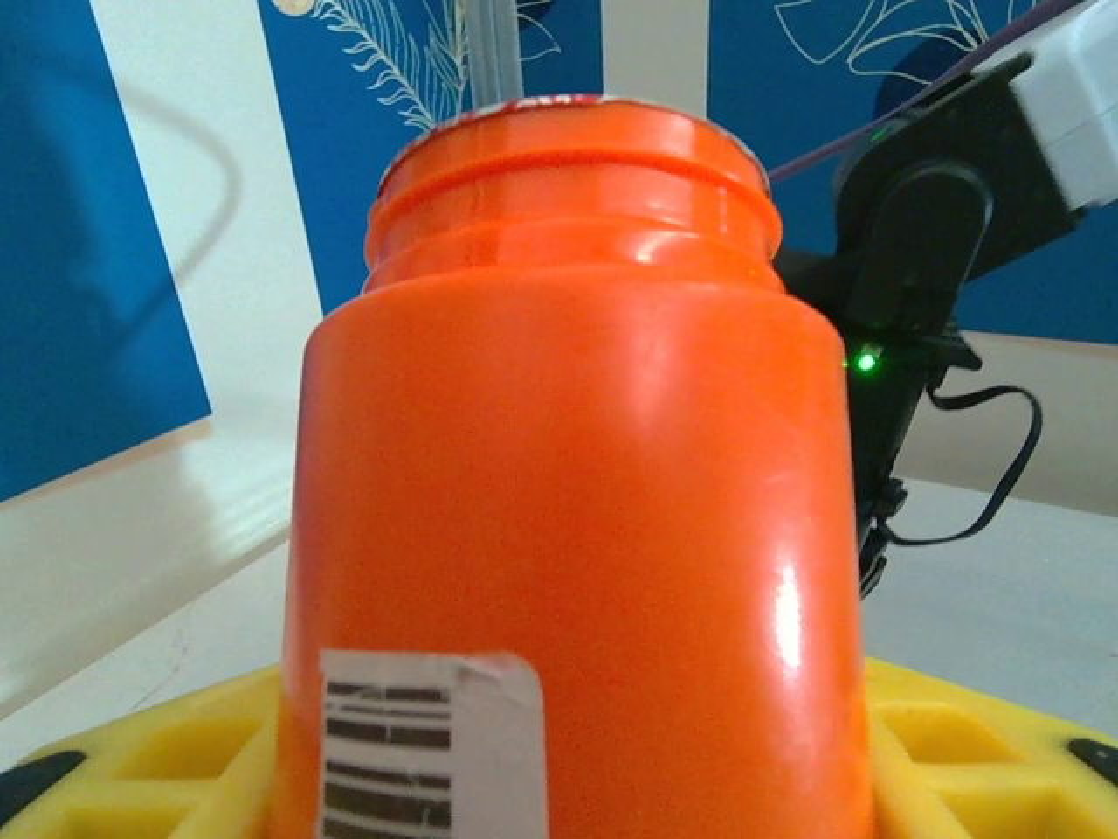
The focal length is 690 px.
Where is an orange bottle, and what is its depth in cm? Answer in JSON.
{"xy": [572, 598], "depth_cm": 5.1}
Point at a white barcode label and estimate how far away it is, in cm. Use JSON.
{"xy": [432, 738], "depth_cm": 5.2}
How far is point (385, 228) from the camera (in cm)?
7.0
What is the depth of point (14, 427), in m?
0.435
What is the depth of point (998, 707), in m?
0.068
